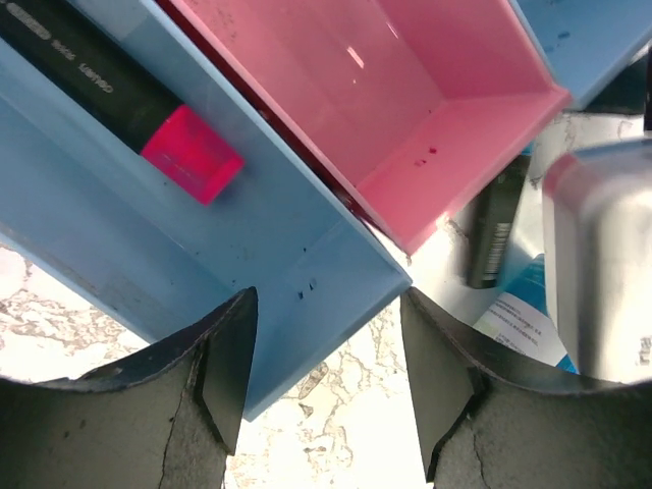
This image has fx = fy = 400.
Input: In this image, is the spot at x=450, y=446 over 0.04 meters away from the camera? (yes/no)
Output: yes
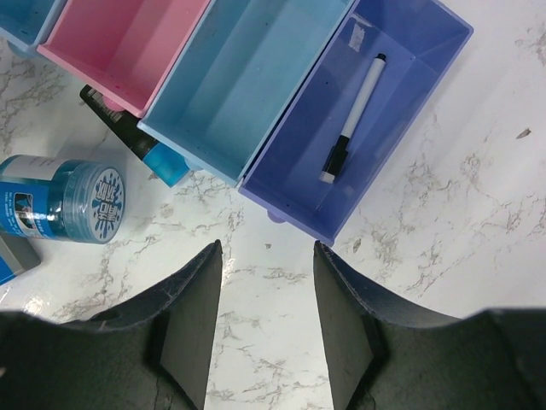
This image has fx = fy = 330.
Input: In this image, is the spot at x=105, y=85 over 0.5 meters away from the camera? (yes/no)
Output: no
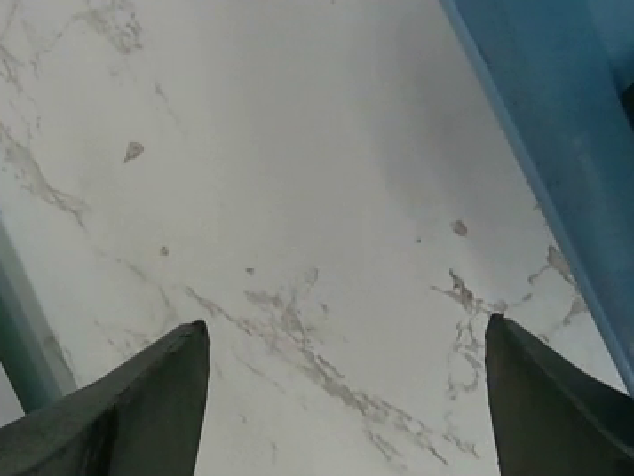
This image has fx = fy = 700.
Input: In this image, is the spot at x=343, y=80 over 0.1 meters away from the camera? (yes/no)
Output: yes
